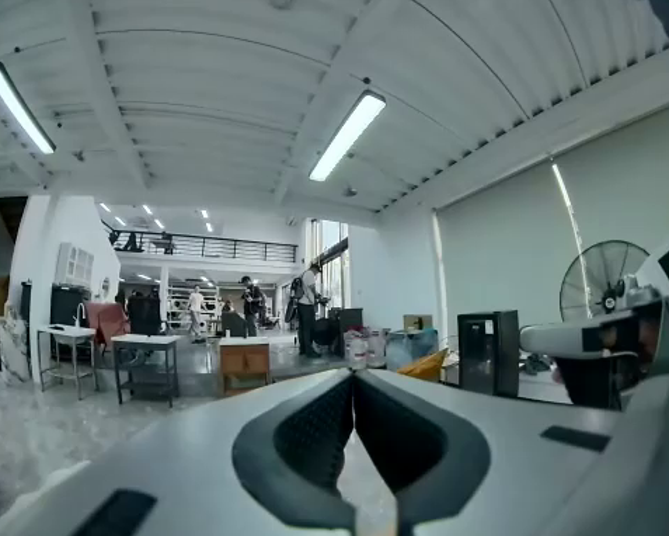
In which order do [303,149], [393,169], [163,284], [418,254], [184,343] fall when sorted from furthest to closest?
[163,284] → [184,343] → [418,254] → [393,169] → [303,149]

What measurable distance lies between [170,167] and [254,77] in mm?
1909

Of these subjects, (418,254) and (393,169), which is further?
(418,254)

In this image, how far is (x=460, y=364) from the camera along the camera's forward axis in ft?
5.273

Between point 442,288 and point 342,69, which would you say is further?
point 442,288

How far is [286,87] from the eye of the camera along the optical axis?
1484 millimetres

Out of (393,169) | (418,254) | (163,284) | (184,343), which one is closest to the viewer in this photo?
(393,169)

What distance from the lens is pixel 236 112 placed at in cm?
170.9

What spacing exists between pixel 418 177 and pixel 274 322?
7.828 meters

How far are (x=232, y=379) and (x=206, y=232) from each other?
18.339 ft

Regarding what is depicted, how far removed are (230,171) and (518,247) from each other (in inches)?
149.63

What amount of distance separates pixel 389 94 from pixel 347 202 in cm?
223.1

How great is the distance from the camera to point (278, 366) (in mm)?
3259

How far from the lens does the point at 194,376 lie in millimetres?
2456

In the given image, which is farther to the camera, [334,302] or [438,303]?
[334,302]

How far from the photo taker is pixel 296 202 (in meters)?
3.406

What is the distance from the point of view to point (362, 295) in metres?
4.594

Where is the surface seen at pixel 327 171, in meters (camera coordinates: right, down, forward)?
(-0.086, -1.039, 2.172)

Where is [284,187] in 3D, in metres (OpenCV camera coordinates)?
(-0.709, -1.112, 2.804)

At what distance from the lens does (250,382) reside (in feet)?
8.632

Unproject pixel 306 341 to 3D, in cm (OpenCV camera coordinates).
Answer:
(-53.2, 137.4, 385.6)

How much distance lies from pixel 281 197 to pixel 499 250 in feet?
10.022

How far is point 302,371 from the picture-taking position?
3.051m
